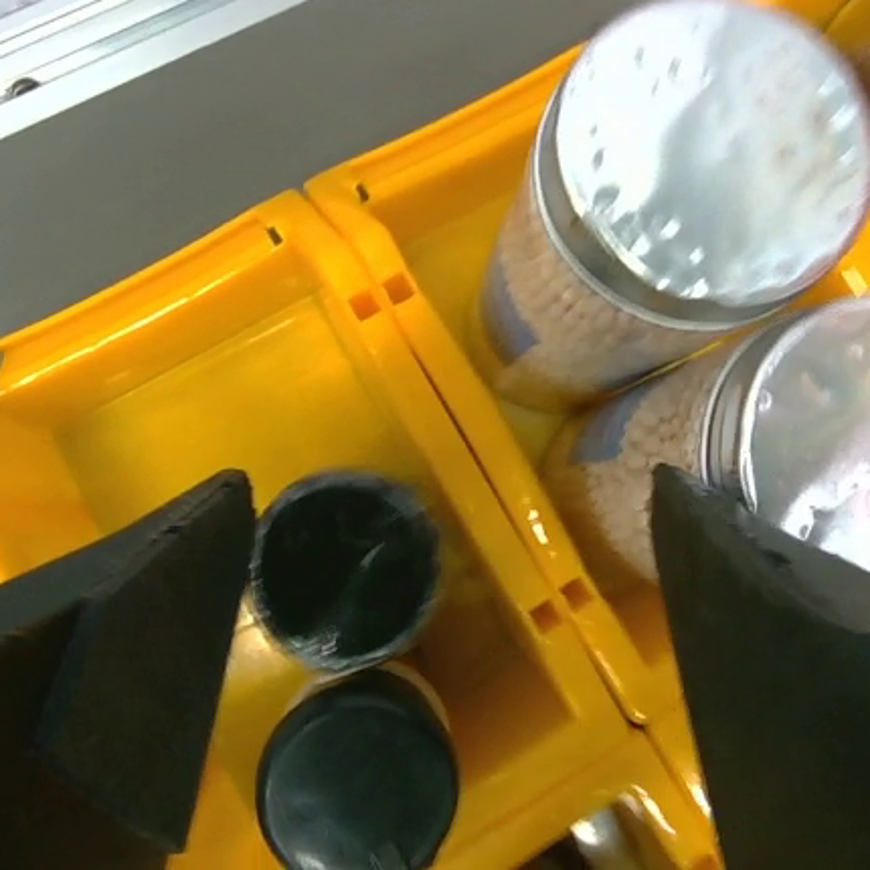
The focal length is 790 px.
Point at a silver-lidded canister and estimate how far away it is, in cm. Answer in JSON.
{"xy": [701, 172], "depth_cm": 13.2}
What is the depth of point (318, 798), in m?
0.15
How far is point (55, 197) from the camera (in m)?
0.28
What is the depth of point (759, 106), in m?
0.13
